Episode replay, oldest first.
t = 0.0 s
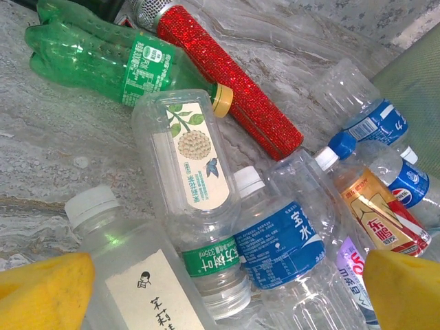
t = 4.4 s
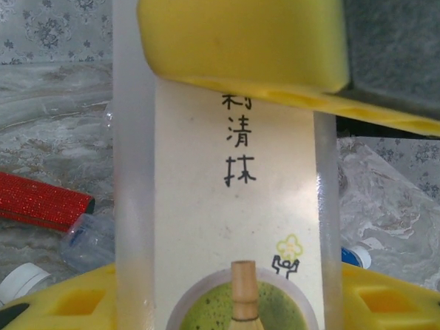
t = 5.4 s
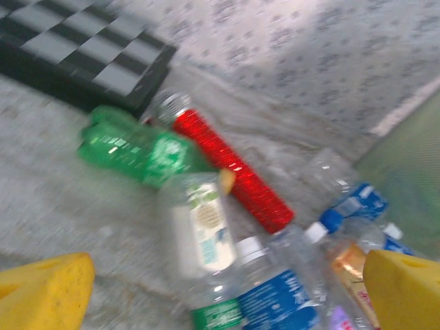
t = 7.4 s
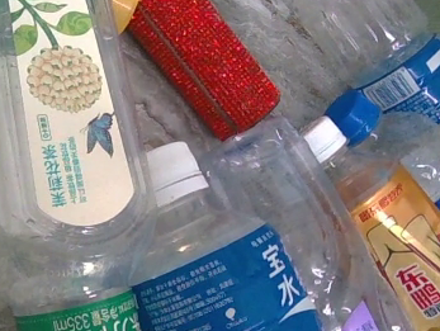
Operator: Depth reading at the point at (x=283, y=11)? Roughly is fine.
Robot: around 35 cm
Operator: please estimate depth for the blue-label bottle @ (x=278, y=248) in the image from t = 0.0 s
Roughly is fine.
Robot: around 19 cm
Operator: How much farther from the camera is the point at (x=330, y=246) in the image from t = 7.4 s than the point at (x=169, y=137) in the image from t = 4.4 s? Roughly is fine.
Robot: 16 cm
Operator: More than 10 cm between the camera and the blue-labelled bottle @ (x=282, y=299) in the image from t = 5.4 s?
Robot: yes
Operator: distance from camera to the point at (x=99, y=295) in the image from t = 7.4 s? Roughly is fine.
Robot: around 15 cm
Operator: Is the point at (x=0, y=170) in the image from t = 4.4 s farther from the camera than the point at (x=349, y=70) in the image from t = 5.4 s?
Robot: no
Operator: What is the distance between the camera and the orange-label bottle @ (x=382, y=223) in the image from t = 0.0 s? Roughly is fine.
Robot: around 26 cm
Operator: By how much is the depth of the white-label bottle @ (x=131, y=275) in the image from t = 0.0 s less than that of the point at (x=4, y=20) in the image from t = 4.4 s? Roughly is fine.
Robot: 28 cm
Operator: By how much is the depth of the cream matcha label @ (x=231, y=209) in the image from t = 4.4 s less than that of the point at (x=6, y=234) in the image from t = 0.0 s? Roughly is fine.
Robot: 12 cm
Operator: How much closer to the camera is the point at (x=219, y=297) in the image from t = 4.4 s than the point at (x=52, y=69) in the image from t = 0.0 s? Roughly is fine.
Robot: 14 cm
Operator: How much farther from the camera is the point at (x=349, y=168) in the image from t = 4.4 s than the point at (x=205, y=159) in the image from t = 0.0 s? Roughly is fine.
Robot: 33 cm
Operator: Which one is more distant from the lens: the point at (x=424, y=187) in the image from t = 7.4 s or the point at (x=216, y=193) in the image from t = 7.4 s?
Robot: the point at (x=424, y=187) in the image from t = 7.4 s
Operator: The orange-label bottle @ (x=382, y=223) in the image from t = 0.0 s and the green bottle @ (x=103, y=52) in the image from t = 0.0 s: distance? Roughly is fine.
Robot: around 28 cm
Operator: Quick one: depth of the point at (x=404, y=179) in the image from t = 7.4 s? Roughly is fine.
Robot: around 26 cm
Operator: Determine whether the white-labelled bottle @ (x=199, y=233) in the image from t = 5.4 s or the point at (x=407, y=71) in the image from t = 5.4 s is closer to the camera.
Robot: the white-labelled bottle @ (x=199, y=233) in the image from t = 5.4 s
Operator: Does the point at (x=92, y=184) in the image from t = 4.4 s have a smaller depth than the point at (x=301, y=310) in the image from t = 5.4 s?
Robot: no
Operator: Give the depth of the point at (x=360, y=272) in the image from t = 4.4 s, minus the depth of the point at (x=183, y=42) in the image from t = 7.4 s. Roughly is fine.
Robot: -16 cm
